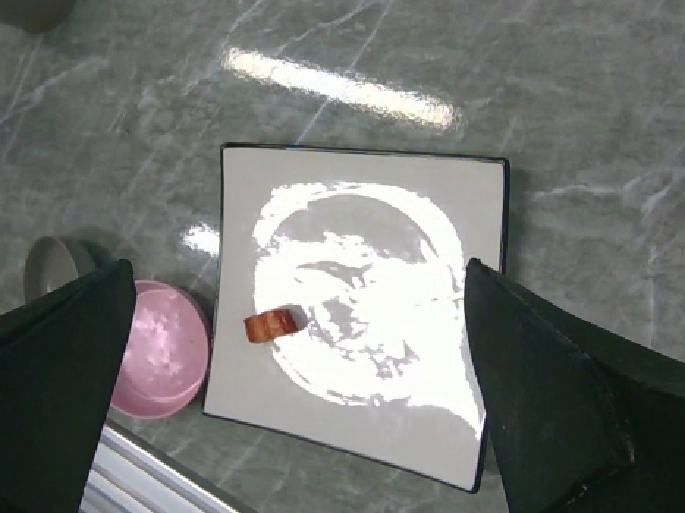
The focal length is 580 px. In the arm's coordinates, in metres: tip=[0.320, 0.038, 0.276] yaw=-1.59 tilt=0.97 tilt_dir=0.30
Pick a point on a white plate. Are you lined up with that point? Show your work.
White plate: at (358, 242)
Going straight down, the gripper lands at: (472, 239)
Offset right in the image ≈ -0.080 m
Offset up in the image ≈ -0.004 m
Image right, in the arm's axes = (cos(yaw), sin(yaw)) = (cos(-1.59), sin(-1.59)) = (-0.019, -1.000)
Image up, in the arm's axes = (-sin(yaw), cos(yaw)) = (1.000, -0.019)
Move = offset right · image right + offset up · image up = -0.080 · (-0.019, -1.000) + (-0.004) · (1.000, -0.019) = (-0.002, 0.080) m
Target = tip + move = (0.320, 0.038) + (-0.002, 0.080) = (0.318, 0.118) m
Length of the move = √((-0.002)² + 0.080²) = 0.080 m
Lined up (within 0.02 m)? 0.080 ≥ 0.02, so no
